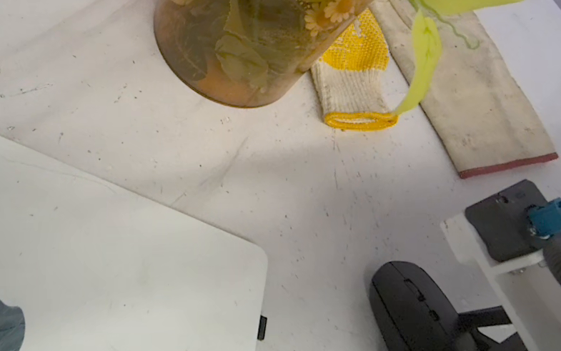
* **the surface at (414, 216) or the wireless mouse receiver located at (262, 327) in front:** The wireless mouse receiver located at (262, 327).
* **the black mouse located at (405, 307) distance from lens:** 383 mm.
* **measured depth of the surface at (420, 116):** 524 mm.
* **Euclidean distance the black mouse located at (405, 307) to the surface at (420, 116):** 207 mm.
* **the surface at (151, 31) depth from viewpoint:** 406 mm.
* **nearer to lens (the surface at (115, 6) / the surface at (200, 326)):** The surface at (200, 326).
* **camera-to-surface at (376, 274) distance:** 401 mm.
